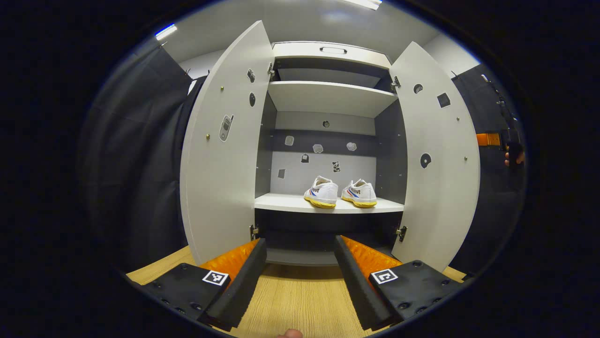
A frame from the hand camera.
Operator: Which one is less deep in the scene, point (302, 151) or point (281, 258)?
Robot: point (281, 258)
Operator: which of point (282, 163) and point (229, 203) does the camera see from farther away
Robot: point (282, 163)
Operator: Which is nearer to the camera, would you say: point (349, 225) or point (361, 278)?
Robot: point (361, 278)
